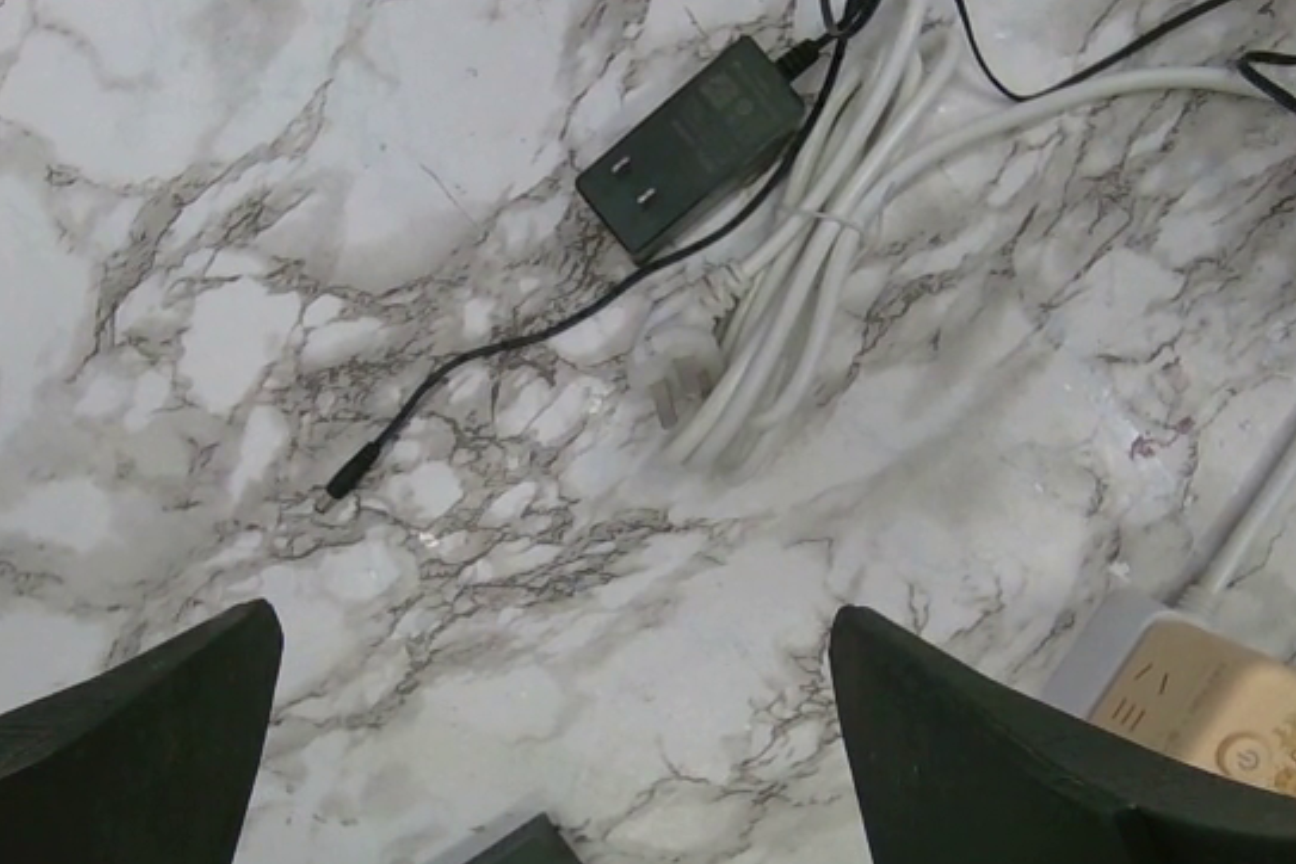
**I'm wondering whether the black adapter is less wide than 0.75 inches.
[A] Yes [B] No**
[B] No

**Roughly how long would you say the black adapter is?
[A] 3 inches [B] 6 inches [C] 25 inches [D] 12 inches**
[A] 3 inches

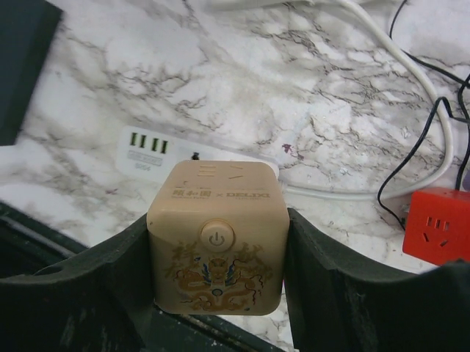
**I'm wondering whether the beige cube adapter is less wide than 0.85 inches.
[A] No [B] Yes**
[A] No

